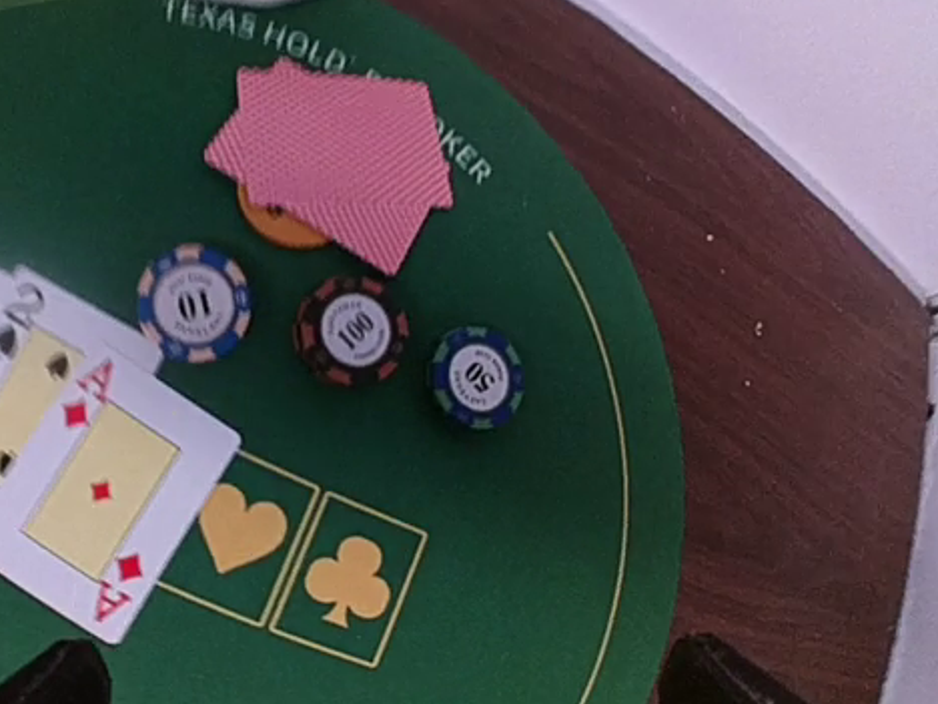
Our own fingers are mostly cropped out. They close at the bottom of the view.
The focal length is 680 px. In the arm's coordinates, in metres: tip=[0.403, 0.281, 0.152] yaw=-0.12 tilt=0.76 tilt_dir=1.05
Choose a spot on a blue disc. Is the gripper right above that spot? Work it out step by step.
Blue disc: at (193, 291)
Where the gripper would land: (245, 591)
Gap right in the image ≈ -0.022 m
Gap up in the image ≈ 0.102 m
Image right, in the arm's axes = (cos(yaw), sin(yaw)) = (cos(-0.12), sin(-0.12)) = (0.993, -0.120)
Image up, in the arm's axes = (-sin(yaw), cos(yaw)) = (0.120, 0.993)
Move = gap right · image right + gap up · image up = -0.022 · (0.993, -0.120) + 0.102 · (0.120, 0.993) = (-0.010, 0.104) m
Goal = tip + move = (0.403, 0.281) + (-0.010, 0.104) = (0.393, 0.385) m
Distance to move = √((-0.010)² + 0.104²) = 0.104 m
Lined up (within 0.02 m)? 0.104 ≥ 0.02, so no
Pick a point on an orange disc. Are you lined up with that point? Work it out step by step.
Orange disc: at (287, 231)
Where the gripper would land: (245, 591)
Gap right in the image ≈ 0.012 m
Gap up in the image ≈ 0.131 m
Image right, in the arm's axes = (cos(yaw), sin(yaw)) = (cos(-0.12), sin(-0.12)) = (0.993, -0.120)
Image up, in the arm's axes = (-sin(yaw), cos(yaw)) = (0.120, 0.993)
Move = gap right · image right + gap up · image up = 0.012 · (0.993, -0.120) + 0.131 · (0.120, 0.993) = (0.028, 0.129) m
Goal = tip + move = (0.403, 0.281) + (0.028, 0.129) = (0.431, 0.410) m
Distance to move = √(0.028² + 0.129²) = 0.132 m
Lined up (within 0.02 m)? 0.132 ≥ 0.02, so no
